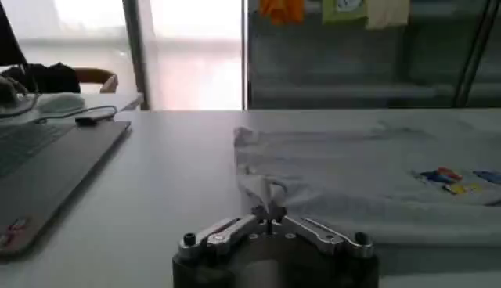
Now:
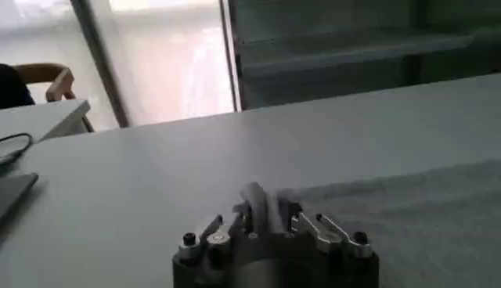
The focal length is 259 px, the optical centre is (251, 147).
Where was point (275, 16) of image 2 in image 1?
[284, 56]
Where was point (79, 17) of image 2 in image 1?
[130, 38]
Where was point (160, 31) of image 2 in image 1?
[191, 56]
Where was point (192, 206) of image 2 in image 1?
[210, 139]
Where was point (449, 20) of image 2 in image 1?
[421, 78]
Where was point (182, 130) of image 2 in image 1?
[206, 112]
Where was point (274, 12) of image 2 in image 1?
[284, 54]
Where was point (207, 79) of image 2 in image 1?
[223, 99]
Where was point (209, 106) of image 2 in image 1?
hidden
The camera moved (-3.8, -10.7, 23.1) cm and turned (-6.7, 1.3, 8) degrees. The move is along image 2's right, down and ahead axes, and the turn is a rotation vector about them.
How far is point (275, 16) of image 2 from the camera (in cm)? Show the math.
Same point in image 1: (284, 56)
Lens distortion: small
With the camera's turn undone = (284, 56) rotated by (6.7, -1.3, -8) degrees = (264, 17)
Shift in x = 264 - 275 = -11 px
Pixels from centre = 264 - 251 = 13 px
Depth = (focal length × move right - pixels from centre × move ahead) / shift = (259 × (-3.8) - 13 × 23.1) / (-11) = (-984.2 - 300.3) / (-11) = -1284.5 / (-11) = 116.8 cm
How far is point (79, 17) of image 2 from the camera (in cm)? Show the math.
Same point in image 1: (130, 38)
Lens distortion: small
With the camera's turn undone = (130, 38) rotated by (6.7, -1.3, -8) degrees = (99, 19)
Shift in x = 99 - 79 = 20 px
Pixels from centre = 99 - 251 = -152 px
Depth = (focal length × move right - pixels from centre × move ahead) / shift = (259 × (-3.8) - (-152) × 23.1) / 20 = (-984.2 - (-3511.2)) / 20 = 2527 / 20 = 126.3 cm
